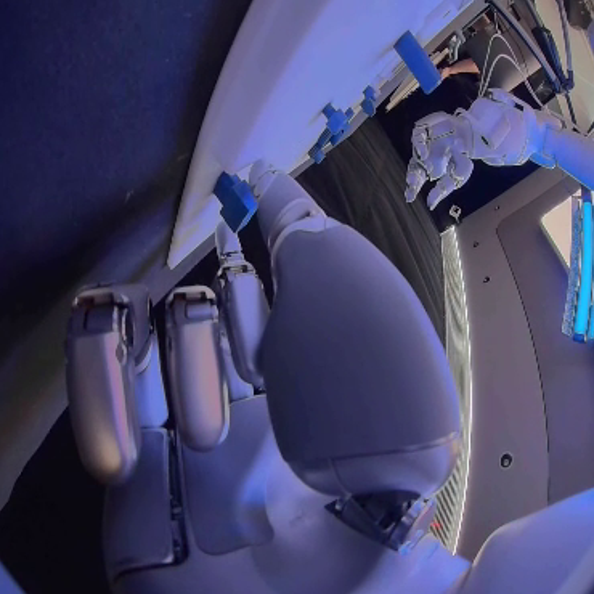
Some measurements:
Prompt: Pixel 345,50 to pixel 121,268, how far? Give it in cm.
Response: 14.6 centimeters

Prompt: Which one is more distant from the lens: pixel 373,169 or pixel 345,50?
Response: pixel 373,169

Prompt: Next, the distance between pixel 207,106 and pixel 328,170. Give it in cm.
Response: 99.9 centimeters

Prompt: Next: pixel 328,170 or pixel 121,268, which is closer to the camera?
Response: pixel 121,268

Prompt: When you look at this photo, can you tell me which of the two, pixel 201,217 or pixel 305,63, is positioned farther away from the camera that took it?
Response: pixel 201,217

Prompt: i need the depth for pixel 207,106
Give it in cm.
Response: 6.7 centimeters

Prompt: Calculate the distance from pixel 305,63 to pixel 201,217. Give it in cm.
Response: 11.3 centimeters

